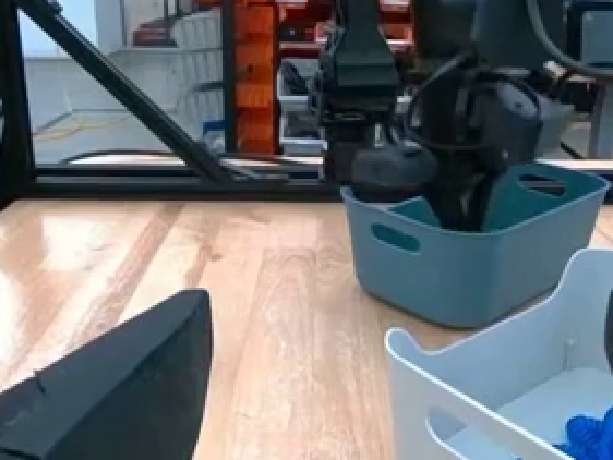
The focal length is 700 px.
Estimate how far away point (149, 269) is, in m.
0.585
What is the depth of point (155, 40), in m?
4.894
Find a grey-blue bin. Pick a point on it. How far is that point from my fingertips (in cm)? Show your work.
Where the fingertips would meet: at (404, 314), depth ≈ 10.9 cm
Grey-blue bin: at (457, 277), depth ≈ 47.6 cm
Ahead = object depth − fingertip depth = 47.6 − 10.9 = 36.7 cm
Right of the fingertips ≈ 7.2 cm
Down from the fingertips ≈ 3.8 cm
Straight-line distance = √(ahead² + right² + down²) = √(36.7² + 7.2² + 3.8²) = 37.6 cm
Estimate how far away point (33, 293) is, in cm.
53.9
